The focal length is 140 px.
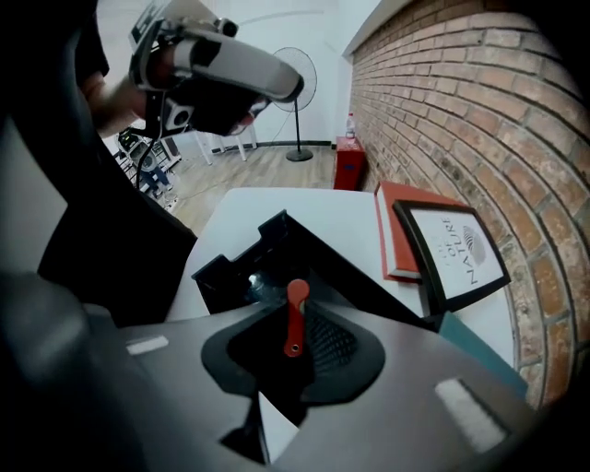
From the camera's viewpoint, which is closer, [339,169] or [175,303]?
[175,303]

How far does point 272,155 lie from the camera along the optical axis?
2.081 meters

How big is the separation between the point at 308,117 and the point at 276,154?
0.807 m

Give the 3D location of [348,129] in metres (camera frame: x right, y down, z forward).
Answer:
(0.381, -0.797, 0.890)

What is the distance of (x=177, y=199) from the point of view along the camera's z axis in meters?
1.641

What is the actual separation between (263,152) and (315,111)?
1.108m

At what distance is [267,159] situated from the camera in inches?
79.38

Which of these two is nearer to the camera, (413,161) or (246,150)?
(413,161)

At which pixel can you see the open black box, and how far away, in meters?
(262, 258), 0.171 meters

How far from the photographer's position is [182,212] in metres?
1.459

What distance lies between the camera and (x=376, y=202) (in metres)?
0.236

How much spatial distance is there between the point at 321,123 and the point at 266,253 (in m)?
2.535

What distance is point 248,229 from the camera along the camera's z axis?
0.220 m

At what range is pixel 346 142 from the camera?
987 mm

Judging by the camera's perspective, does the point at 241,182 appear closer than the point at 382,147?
No

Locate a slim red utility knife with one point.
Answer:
(293, 317)

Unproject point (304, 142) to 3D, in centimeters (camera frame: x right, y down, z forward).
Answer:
(11.2, -160.4, 220.0)

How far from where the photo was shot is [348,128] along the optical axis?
0.884 metres

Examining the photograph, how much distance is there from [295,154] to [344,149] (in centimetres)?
129.0
